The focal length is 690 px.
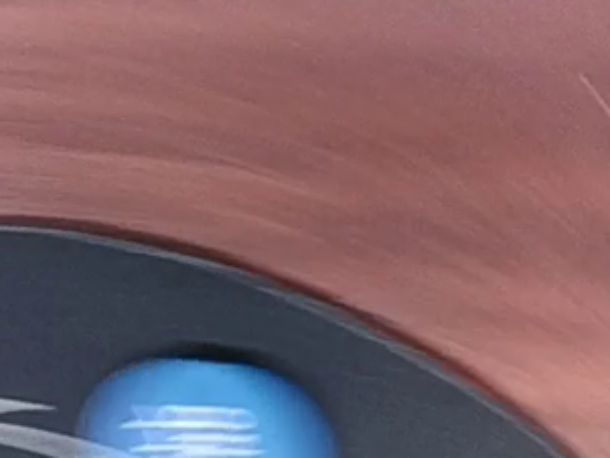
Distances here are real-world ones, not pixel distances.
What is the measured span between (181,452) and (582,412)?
0.09m

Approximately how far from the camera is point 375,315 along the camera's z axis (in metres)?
0.14

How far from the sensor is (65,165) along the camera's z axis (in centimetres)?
15.3

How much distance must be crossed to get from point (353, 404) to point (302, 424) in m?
0.01

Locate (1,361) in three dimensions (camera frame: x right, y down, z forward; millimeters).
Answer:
(-74, 31, 155)

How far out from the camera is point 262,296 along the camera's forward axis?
145 mm

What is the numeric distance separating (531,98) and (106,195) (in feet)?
0.31

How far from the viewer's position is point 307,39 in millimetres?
144

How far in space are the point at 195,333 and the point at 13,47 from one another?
0.08 m

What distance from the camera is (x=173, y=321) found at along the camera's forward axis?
14.8 centimetres

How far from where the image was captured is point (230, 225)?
0.15m

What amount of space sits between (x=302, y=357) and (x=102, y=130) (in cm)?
6.8

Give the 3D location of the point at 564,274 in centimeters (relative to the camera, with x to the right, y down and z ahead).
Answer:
(5.5, 0.9, 13.8)

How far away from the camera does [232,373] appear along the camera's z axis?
0.15 m

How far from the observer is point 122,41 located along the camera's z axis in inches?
5.90

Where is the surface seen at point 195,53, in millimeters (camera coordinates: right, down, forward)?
(-24, -39, 147)

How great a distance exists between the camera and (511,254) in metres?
0.14

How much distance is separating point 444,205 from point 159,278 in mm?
63
